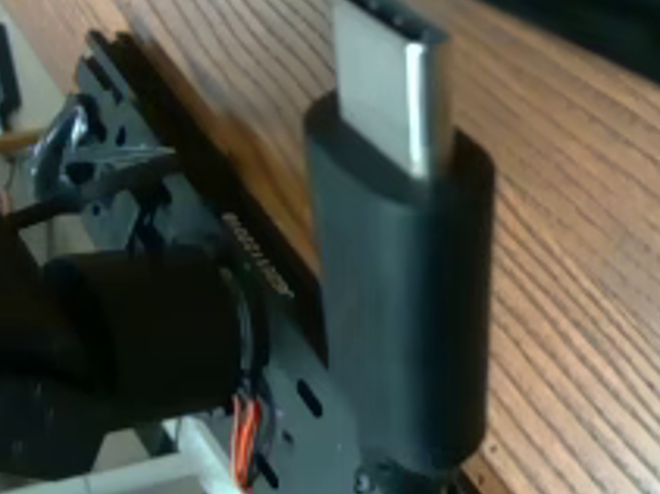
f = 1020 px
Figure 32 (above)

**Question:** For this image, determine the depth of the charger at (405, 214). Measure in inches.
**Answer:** 2.8 inches

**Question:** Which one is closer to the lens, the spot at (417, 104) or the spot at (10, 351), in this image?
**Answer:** The spot at (417, 104)

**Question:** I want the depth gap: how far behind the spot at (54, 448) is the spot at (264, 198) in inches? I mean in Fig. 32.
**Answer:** 3.6 inches

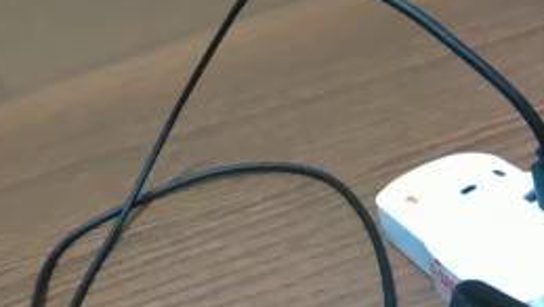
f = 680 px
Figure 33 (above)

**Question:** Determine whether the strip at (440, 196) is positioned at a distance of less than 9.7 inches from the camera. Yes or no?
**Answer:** No

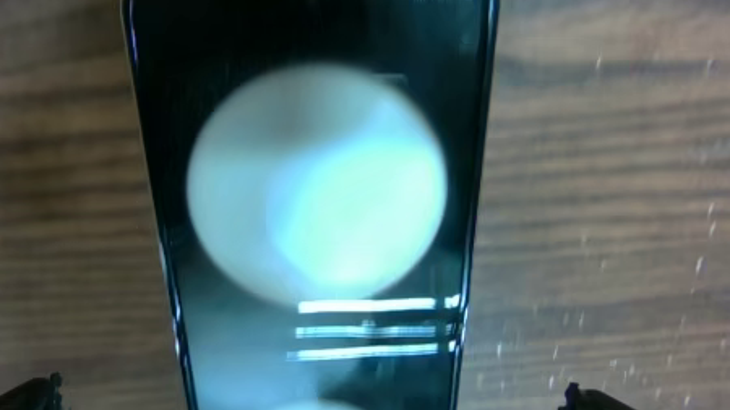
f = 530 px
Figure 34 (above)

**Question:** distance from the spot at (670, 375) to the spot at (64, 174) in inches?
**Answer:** 6.7 inches

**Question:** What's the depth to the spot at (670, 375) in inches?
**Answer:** 6.1 inches

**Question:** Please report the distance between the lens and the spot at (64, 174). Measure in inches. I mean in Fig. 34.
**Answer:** 4.6 inches

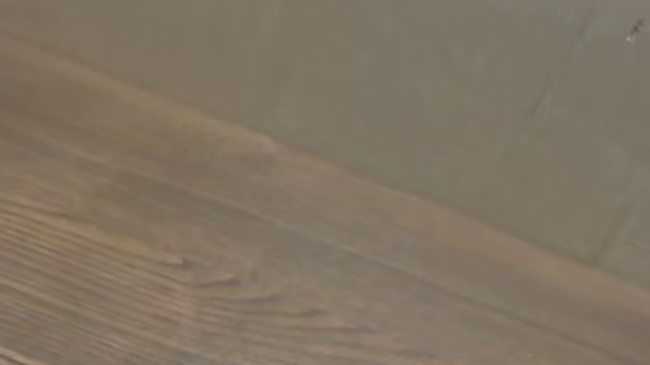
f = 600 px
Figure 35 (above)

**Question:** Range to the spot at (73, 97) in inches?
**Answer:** 21.2 inches

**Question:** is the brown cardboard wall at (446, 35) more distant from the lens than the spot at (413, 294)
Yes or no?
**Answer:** Yes

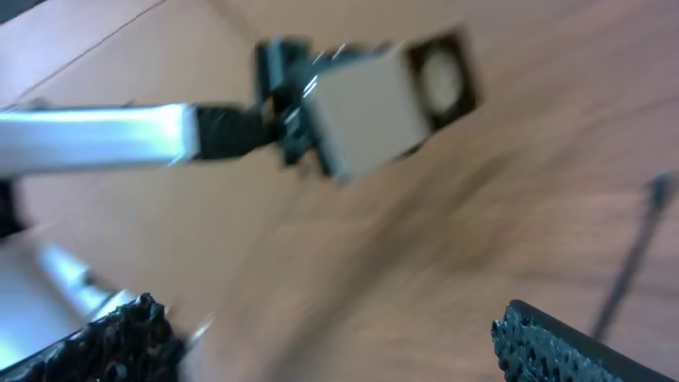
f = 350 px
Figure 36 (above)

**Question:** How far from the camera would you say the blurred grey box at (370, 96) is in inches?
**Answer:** 9.4 inches

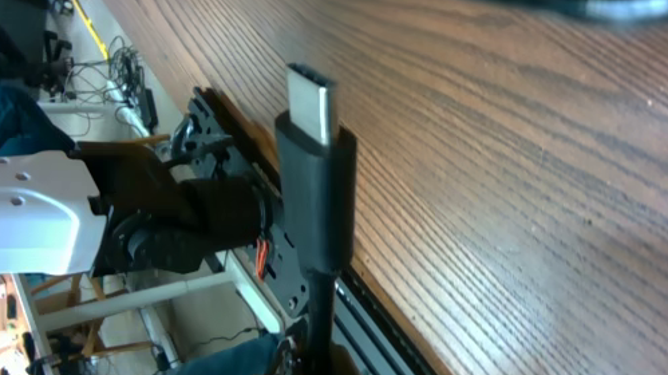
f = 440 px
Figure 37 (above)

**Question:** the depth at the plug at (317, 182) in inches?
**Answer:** 2.9 inches

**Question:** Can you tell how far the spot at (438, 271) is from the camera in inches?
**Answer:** 11.4 inches

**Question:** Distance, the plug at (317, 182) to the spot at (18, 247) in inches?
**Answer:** 9.3 inches

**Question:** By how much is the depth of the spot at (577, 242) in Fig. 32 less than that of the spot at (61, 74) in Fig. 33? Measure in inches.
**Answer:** 13.0 inches

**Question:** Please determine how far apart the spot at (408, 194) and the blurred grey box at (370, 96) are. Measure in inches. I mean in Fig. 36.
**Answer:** 12.0 inches

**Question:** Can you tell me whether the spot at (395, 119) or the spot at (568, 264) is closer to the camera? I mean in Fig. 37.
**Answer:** The spot at (568, 264)

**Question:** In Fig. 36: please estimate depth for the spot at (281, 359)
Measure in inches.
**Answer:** 18.6 inches

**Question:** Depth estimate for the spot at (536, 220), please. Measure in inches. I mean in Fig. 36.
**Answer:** 12.1 inches

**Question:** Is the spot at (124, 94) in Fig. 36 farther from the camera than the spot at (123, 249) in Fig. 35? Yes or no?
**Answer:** Yes

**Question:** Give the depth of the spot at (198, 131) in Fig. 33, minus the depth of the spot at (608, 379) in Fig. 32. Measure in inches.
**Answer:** 8.1 inches

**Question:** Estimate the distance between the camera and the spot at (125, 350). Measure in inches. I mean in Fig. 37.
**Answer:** 97.9 inches

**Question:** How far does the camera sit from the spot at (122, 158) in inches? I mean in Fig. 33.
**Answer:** 19.2 inches

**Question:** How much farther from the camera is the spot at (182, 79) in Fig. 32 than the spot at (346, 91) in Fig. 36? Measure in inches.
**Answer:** 8.2 inches

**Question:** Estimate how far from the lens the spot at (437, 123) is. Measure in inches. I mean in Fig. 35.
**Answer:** 24.0 inches

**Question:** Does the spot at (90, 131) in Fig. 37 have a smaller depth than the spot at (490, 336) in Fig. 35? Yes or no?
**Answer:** No

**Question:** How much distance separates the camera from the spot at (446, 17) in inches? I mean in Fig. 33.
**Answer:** 21.2 inches

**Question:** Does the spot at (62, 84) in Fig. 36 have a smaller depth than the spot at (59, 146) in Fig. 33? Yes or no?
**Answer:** No

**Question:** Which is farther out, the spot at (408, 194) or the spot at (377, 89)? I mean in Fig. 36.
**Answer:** The spot at (408, 194)

